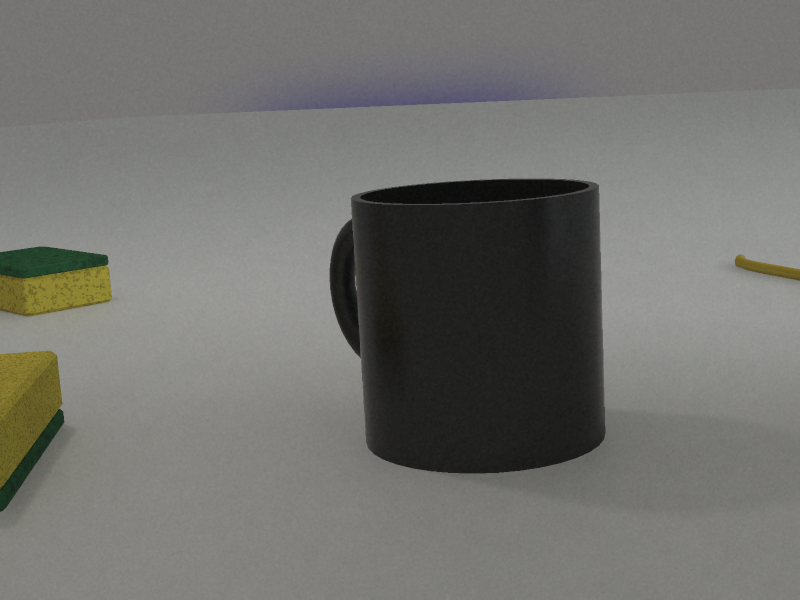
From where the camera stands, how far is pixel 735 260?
0.708 metres

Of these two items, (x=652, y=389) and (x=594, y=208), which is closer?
(x=594, y=208)

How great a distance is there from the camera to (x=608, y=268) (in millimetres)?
732

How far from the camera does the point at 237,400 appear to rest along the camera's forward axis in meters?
0.472

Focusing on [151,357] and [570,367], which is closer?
[570,367]

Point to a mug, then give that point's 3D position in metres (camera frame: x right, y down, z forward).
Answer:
(475, 321), at (0.023, 0.006, 0.361)

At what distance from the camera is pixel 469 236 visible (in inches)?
14.01

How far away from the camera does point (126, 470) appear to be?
392 mm

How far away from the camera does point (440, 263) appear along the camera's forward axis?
359 millimetres

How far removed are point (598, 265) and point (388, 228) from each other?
2.76 inches

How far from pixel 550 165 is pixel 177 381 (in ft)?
3.603

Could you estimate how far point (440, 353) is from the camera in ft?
1.197

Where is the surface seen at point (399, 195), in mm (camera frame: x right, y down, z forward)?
(0, -37, 422)

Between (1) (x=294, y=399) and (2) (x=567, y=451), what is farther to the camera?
(1) (x=294, y=399)

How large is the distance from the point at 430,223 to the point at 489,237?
0.018 m

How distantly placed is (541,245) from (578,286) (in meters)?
0.021

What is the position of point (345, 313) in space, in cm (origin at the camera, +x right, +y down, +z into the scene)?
(-2.0, 0.5, 44.9)

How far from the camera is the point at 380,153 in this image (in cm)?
200.2
